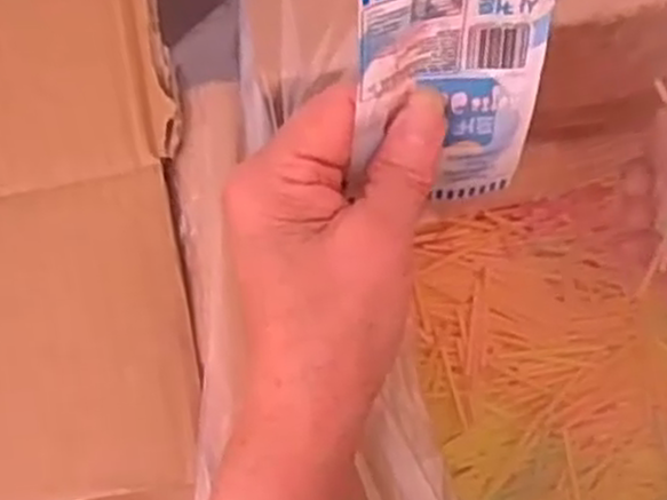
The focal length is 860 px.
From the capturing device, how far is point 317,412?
273 millimetres

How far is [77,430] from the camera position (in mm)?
335

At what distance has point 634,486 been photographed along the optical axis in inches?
18.66

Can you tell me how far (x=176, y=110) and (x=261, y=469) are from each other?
152mm

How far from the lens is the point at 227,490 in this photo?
0.278m

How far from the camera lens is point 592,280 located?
512mm

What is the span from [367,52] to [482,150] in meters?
0.067

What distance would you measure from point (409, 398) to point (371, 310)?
0.108m

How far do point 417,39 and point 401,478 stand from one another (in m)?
0.168

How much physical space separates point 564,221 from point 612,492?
16.2 centimetres

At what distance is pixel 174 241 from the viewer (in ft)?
1.145

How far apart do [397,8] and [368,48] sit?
0.048 feet

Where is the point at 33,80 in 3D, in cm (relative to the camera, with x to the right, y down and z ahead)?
(-12.4, -6.9, 37.8)

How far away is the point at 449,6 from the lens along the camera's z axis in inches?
10.68

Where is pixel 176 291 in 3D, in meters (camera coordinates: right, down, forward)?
(-0.061, 0.017, 0.344)

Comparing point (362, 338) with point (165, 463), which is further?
point (165, 463)

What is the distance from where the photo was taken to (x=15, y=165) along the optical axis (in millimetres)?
369

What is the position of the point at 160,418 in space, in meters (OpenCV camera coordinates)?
(-0.066, 0.065, 0.332)

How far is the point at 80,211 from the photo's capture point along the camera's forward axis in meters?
0.359
